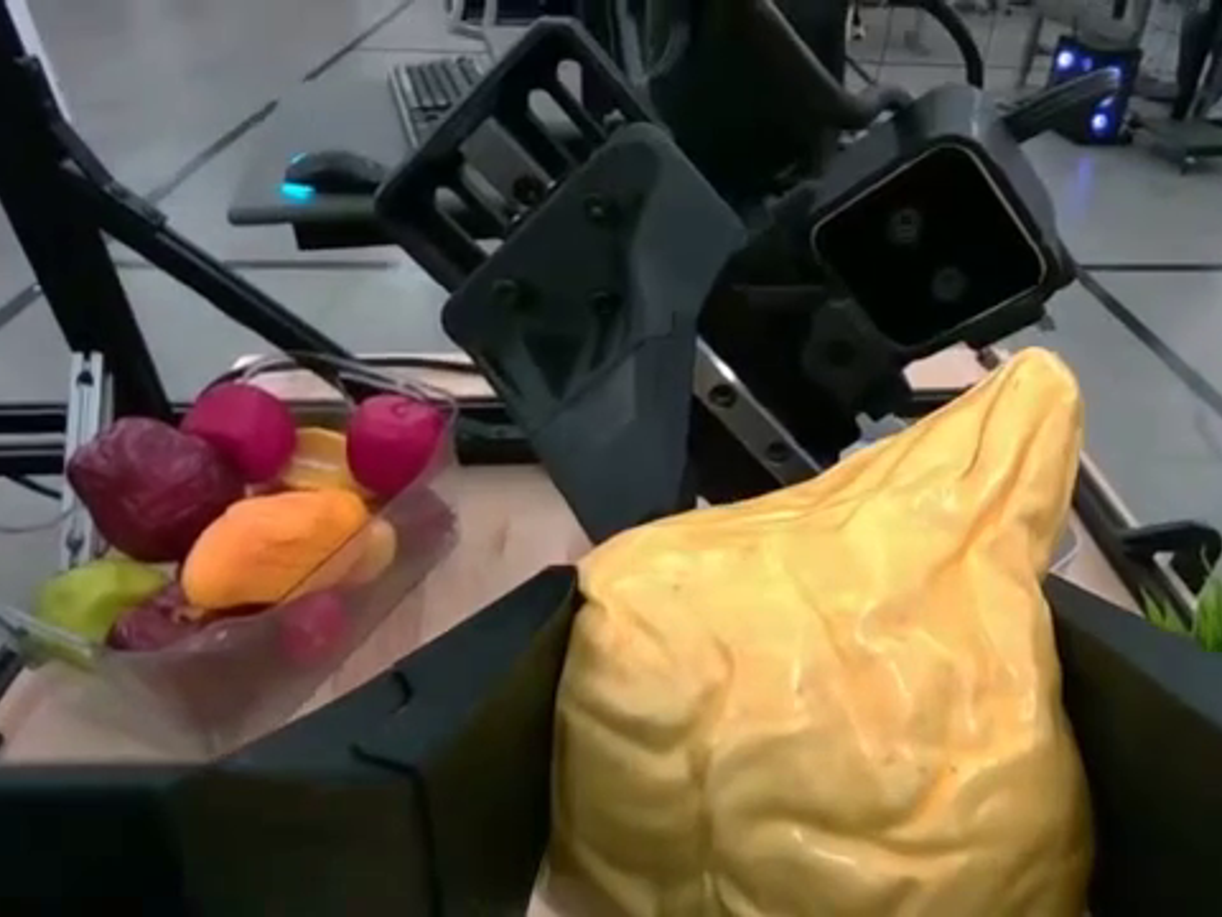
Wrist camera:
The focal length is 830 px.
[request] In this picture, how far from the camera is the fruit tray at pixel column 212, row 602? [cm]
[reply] 42.1
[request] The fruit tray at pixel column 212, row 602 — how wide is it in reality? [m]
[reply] 0.185
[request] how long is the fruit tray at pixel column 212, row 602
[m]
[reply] 0.263
